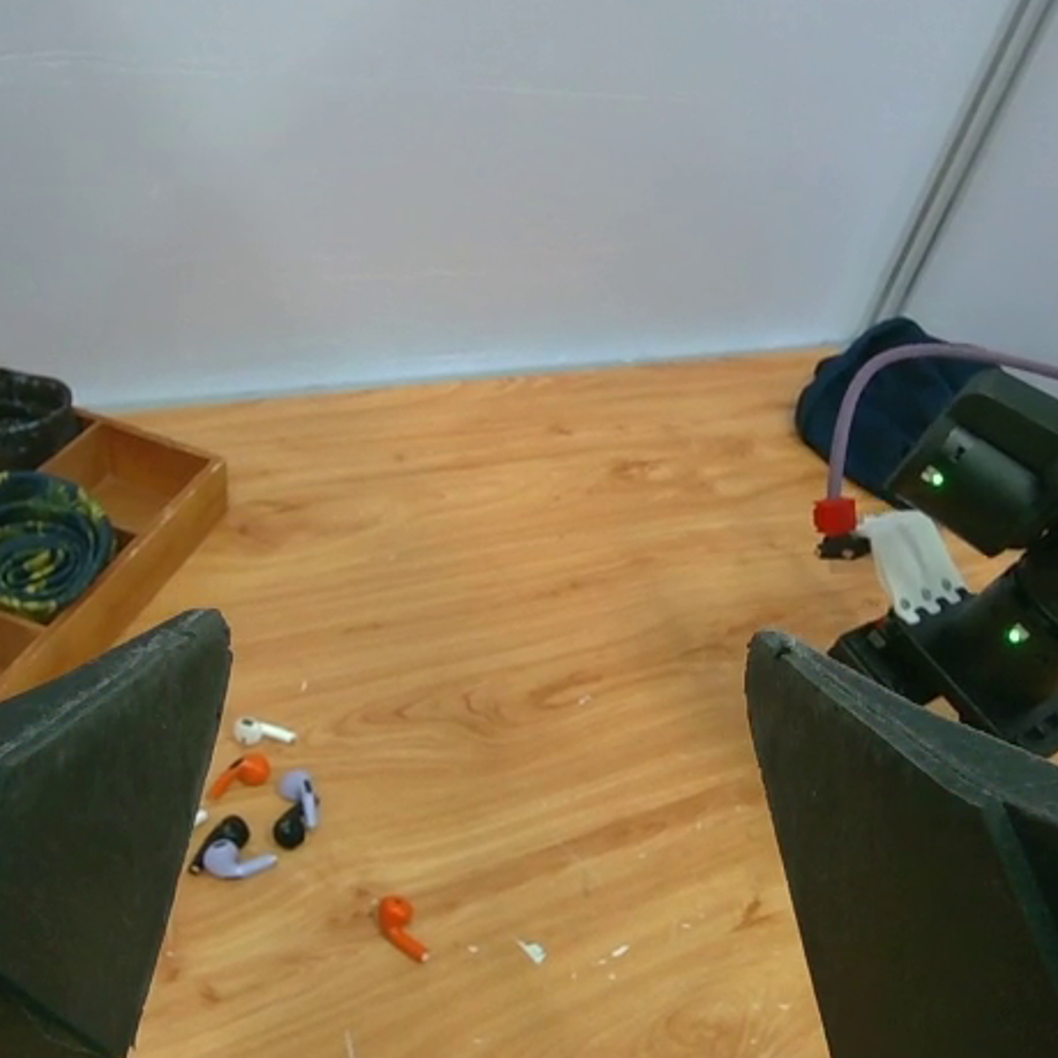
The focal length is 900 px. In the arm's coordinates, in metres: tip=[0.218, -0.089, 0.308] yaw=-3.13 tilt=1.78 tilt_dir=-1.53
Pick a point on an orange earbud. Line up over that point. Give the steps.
Orange earbud: pixel (395, 911)
Where the gripper would land: below the picture
Error right in the picture ≈ 0.002 m
Error up in the picture ≈ 0.109 m
Picture right, in the arm's axes = (cos(yaw), sin(yaw)) = (cos(-3.13), sin(-3.13)) = (-1.000, -0.012)
Picture up, in the arm's axes = (-sin(yaw), cos(yaw)) = (0.012, -1.000)
Move = error right × picture right + error up × picture up = 0.002 × (-1.000, -0.012) + 0.109 × (0.012, -1.000) = (-0.001, -0.109) m
Target = tip + move = (0.218, -0.089) + (-0.001, -0.109) = (0.217, -0.198) m
Length of the move = √((-0.001)² + (-0.109)²) = 0.109 m
Lined up already (within 0.02 m)? 0.109 ≥ 0.02, so no
